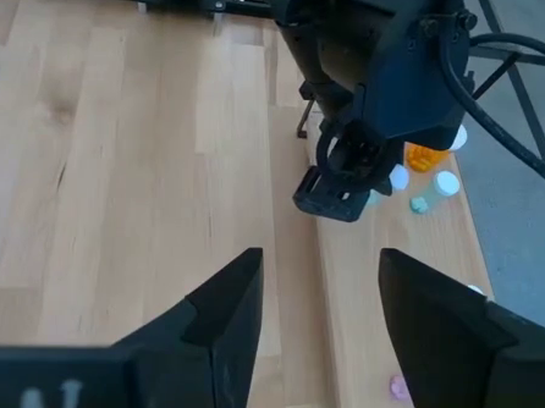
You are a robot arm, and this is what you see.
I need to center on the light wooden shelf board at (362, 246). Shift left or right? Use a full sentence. Horizontally, the light wooden shelf board at (362, 246) is offset from the gripper to the right.
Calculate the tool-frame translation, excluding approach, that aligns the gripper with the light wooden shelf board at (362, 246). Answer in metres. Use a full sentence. The gripper should go 0.08 m to the right and 0.15 m down.
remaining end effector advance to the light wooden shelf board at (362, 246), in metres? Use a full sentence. Moving straight along its axis, the tool tip reaches the level of the light wooden shelf board at (362, 246) after 0.29 m.
